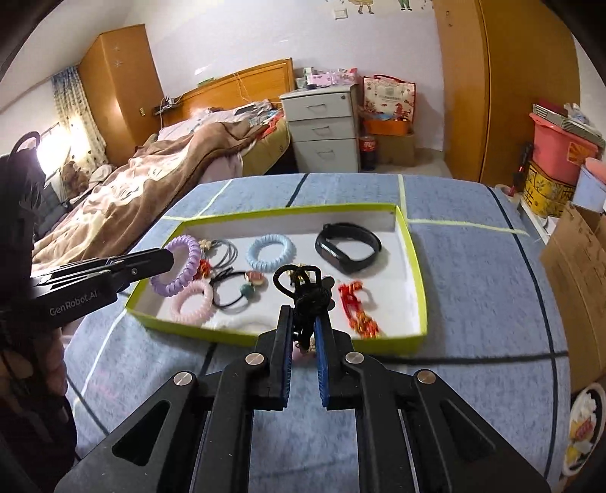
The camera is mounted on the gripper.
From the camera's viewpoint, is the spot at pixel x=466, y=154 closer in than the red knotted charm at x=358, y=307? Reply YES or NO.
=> NO
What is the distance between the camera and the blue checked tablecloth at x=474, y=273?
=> It's 18.4 cm away.
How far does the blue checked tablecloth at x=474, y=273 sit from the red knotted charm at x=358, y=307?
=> It's about 12.6 cm.
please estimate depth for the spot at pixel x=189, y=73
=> Around 148.9 cm.
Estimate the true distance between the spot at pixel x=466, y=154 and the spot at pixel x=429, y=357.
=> Roughly 118.7 cm.
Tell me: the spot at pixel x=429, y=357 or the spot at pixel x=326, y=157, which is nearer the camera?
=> The spot at pixel x=429, y=357, by the look of it.
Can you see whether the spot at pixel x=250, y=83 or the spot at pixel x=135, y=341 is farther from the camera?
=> Looks like the spot at pixel x=250, y=83.
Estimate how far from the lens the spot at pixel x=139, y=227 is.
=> 54.2 cm or so.
